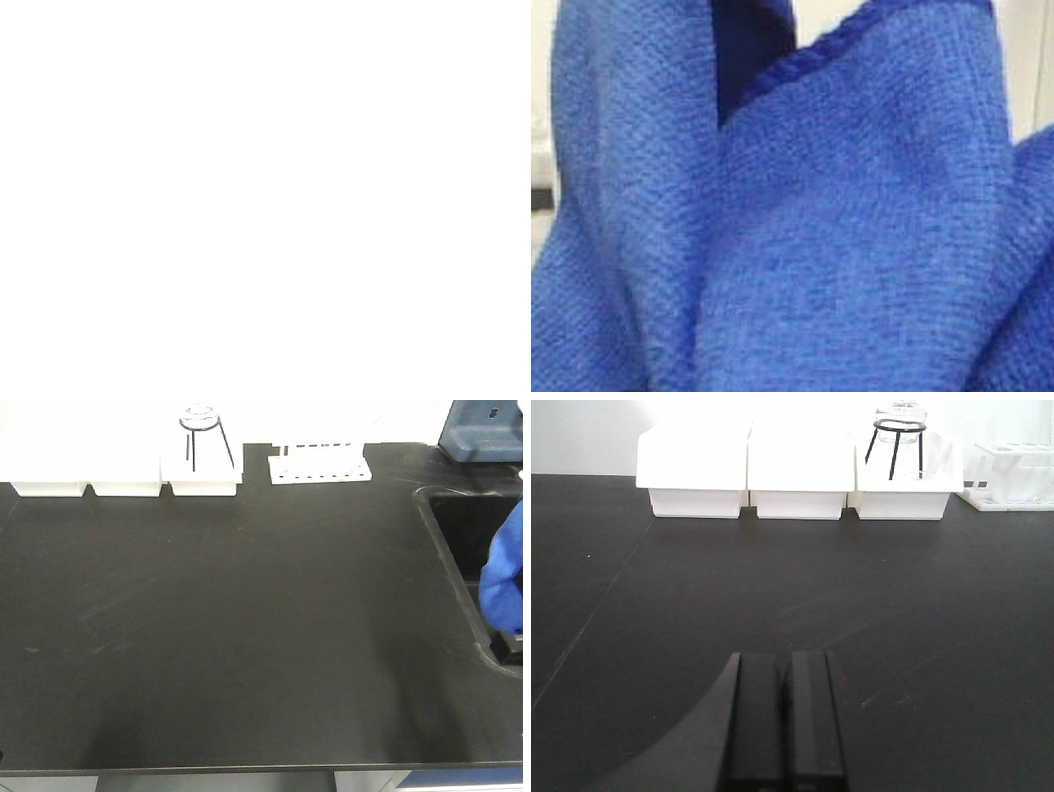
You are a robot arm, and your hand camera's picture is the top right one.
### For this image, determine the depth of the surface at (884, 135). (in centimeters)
11.6 cm

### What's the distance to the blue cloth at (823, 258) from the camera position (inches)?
4.1 in

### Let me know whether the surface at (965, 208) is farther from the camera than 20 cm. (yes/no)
no

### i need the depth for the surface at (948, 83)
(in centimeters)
11.4 cm

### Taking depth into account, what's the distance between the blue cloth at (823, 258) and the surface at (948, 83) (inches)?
1.0 in

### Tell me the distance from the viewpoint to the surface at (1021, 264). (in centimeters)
10.9 cm

